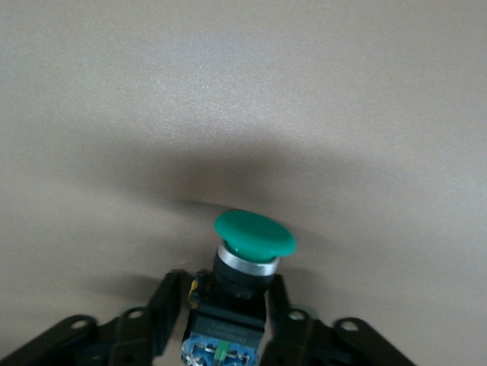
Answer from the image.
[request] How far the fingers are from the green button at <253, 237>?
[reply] 5.2 centimeters
